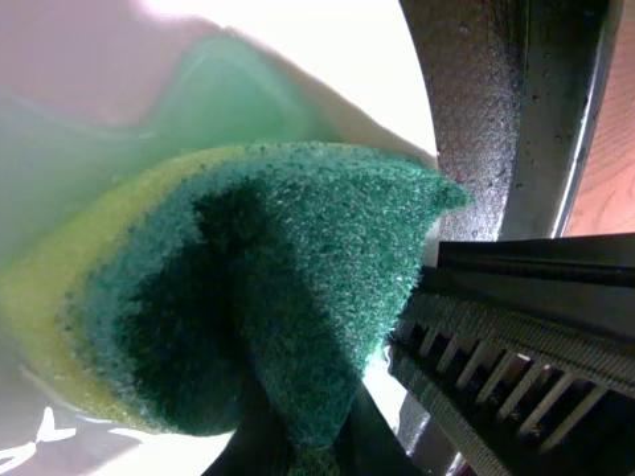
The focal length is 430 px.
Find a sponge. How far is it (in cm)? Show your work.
Pixel: (226, 278)
Opposite edges: (20, 259), (402, 306)
Apparent size = √((402 - 20)² + (306 - 259)²) = 385 px
Real size ≈ 6.4 cm
Depth = focal length · real size / apparent size = 430 · 6.4 / 385 = 7.1 cm
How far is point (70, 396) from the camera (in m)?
0.07
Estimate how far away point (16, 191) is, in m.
0.05
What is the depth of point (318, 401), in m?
0.08
